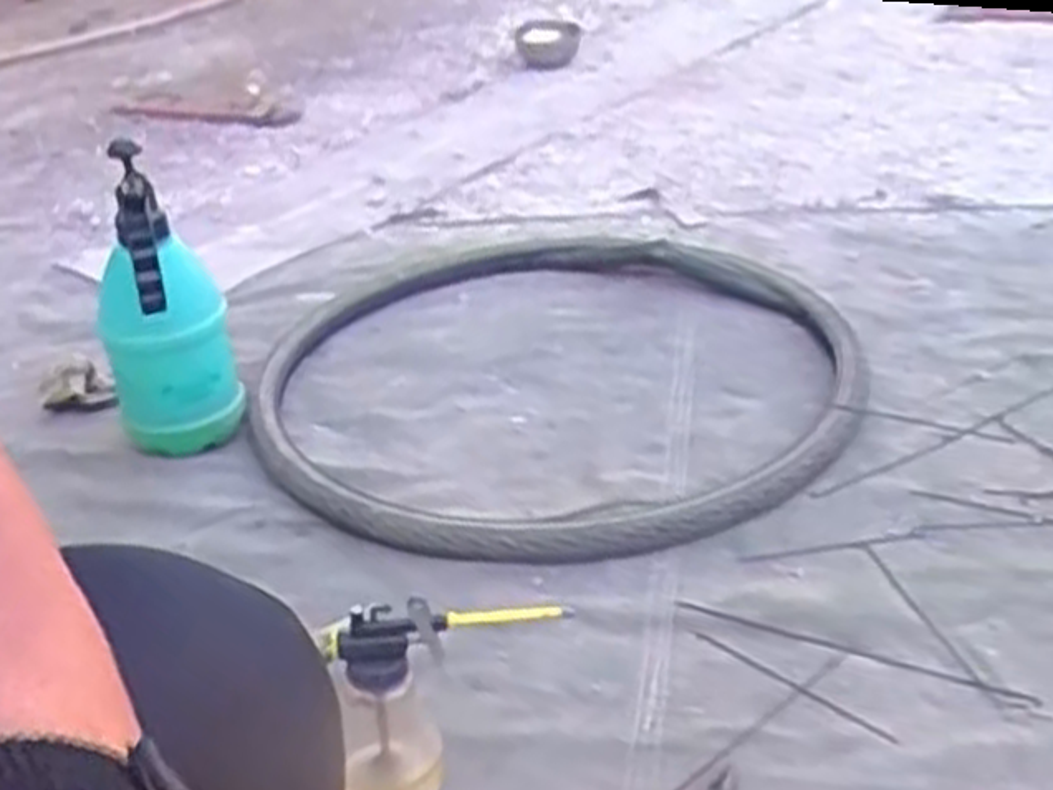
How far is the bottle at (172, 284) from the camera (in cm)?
127.6
